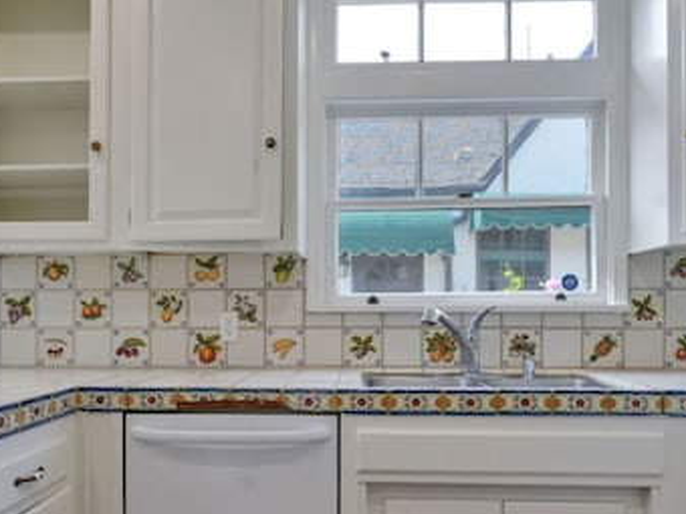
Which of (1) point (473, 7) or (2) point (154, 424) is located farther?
(1) point (473, 7)

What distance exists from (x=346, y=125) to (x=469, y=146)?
1.49 feet

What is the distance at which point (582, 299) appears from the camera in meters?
2.23

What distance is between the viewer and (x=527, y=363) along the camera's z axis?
2088 millimetres

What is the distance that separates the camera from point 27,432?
1.39 m

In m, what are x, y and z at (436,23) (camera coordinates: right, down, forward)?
(0.33, -0.84, 2.32)

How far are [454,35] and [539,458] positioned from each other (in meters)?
1.50

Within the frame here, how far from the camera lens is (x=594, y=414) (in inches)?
63.6

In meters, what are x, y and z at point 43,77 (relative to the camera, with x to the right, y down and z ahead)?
(-1.00, -0.59, 2.04)

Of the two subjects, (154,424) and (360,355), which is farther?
(360,355)

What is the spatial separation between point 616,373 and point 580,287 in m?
0.33

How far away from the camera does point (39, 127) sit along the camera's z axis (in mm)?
2170

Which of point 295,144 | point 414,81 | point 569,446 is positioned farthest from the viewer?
point 414,81

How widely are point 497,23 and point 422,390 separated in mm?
1417

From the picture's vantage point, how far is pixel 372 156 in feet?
7.60

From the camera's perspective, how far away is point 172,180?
6.22 feet

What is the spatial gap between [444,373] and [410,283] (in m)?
0.35

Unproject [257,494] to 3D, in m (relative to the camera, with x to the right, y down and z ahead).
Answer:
(-0.23, 0.64, 1.60)

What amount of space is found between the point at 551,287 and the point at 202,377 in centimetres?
126

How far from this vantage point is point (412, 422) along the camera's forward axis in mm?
1623

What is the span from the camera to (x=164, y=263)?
2.17 meters

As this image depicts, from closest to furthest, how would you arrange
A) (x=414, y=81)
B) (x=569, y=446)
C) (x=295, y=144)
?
(x=569, y=446) → (x=295, y=144) → (x=414, y=81)
